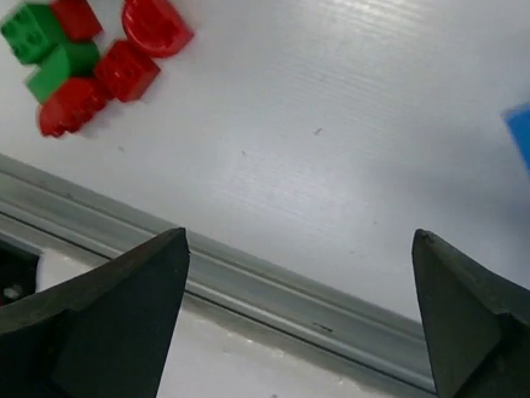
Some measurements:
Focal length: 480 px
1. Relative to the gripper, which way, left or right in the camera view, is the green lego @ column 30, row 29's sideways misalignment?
left
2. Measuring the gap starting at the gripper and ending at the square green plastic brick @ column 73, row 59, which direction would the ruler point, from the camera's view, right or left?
left
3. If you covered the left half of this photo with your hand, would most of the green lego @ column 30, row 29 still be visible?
no
